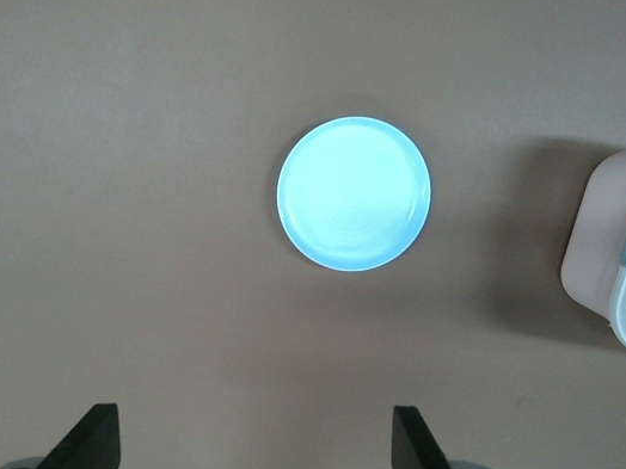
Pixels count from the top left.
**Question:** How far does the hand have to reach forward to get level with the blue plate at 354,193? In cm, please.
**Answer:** 41.8 centimetres

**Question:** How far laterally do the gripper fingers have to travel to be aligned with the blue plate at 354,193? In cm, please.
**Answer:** 9.5 centimetres right

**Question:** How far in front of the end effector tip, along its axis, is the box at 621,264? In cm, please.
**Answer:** 29.0 centimetres

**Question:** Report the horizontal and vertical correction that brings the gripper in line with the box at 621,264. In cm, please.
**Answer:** 34.1 centimetres right; 3.0 centimetres up

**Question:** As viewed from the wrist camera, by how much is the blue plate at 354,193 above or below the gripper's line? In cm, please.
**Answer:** 10.4 centimetres up

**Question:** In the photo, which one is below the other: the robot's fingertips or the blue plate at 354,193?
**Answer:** the robot's fingertips

